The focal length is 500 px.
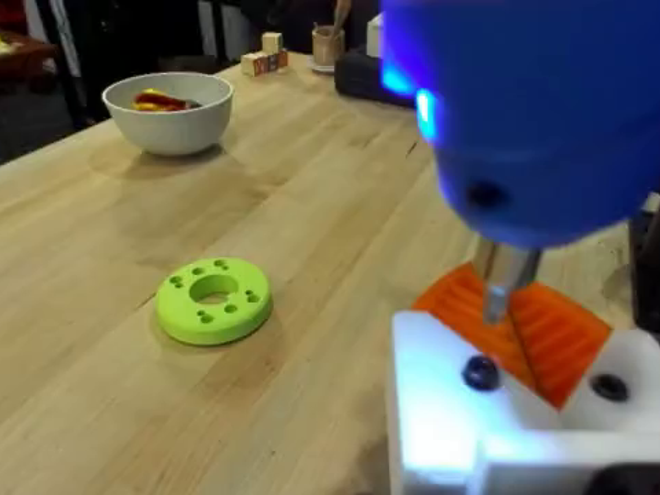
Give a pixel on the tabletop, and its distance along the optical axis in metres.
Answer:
[72,277], 0.453 metres

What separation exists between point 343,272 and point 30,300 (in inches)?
10.14

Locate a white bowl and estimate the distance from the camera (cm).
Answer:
(168, 110), 63.3 cm

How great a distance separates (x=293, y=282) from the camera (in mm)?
448

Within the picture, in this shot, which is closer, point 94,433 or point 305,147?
point 94,433

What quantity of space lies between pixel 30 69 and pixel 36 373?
3837 millimetres

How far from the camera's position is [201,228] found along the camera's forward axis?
0.515 meters

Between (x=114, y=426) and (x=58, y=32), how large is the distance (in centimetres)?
267.8

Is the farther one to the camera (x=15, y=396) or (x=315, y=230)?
(x=315, y=230)

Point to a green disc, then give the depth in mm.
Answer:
(215, 301), 421 mm

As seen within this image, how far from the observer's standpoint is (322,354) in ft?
1.238

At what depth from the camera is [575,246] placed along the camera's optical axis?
495 millimetres

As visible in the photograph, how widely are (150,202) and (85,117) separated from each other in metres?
2.536

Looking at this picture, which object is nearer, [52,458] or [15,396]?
[52,458]

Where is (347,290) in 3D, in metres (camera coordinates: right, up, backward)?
(0.016, -0.038, -0.437)

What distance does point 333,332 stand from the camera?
396 mm

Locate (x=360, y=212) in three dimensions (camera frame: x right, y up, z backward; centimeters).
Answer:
(3.4, 3.8, -54.6)

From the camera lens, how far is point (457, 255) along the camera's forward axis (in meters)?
0.483

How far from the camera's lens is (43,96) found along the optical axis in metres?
3.331

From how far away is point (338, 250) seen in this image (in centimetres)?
48.7
